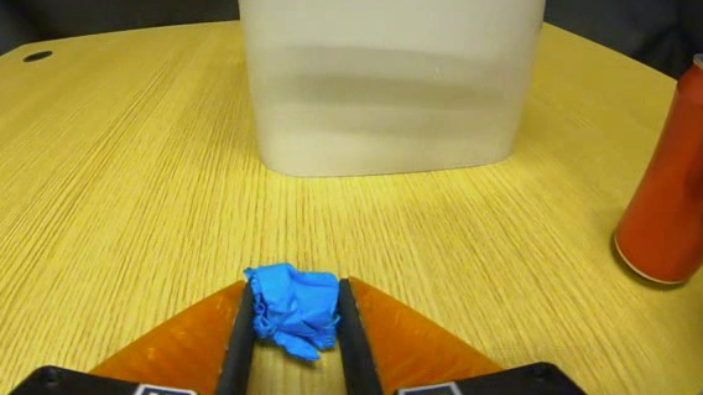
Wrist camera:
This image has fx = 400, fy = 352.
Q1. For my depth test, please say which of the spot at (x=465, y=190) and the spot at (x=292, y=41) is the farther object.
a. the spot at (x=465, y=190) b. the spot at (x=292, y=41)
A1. a

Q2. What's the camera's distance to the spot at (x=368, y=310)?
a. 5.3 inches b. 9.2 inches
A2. a

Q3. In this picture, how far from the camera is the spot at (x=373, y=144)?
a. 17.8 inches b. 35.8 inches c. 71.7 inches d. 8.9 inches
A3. d

